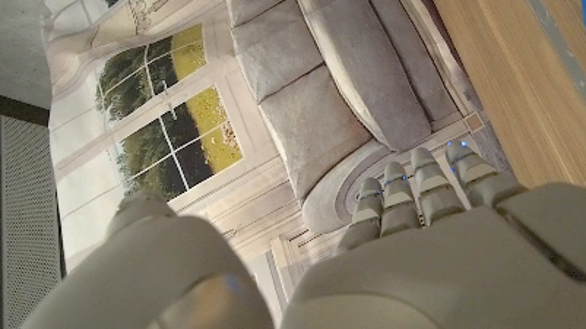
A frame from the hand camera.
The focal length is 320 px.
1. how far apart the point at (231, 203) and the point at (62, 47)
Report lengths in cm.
61.4
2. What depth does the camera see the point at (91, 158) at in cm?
75.2
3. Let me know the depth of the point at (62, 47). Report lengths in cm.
90.2
